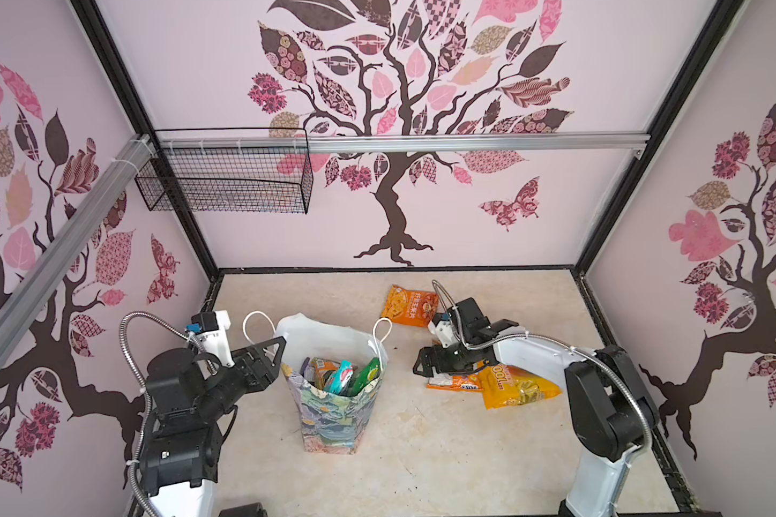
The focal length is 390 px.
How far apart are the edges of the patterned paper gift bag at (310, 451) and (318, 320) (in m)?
0.29
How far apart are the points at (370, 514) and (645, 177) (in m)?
1.05
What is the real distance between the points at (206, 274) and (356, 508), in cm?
83.7
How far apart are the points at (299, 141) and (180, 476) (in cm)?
75.3
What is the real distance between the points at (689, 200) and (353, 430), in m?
0.88
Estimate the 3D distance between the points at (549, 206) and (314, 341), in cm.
78.9
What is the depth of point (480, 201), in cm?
111.4
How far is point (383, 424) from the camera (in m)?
0.91
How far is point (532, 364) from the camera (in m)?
0.63
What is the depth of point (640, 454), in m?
0.88
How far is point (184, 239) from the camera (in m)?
1.11
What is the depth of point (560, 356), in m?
0.57
